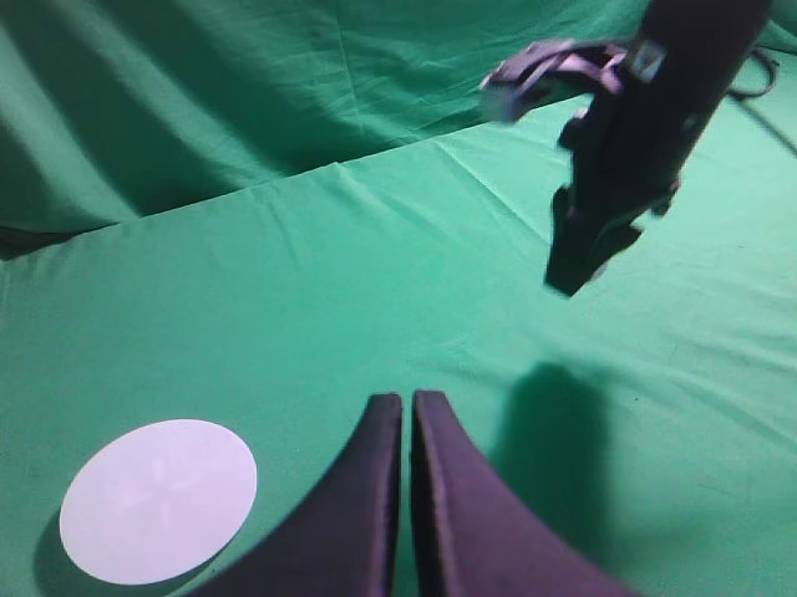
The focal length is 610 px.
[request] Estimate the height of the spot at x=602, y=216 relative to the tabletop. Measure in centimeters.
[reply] 14.1 centimeters
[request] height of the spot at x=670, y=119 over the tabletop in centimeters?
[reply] 19.7 centimeters
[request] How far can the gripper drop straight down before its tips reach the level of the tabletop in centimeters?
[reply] 23.4 centimeters
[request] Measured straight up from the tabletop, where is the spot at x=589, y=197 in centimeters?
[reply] 14.9 centimeters
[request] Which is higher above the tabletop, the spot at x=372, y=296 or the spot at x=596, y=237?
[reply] the spot at x=596, y=237
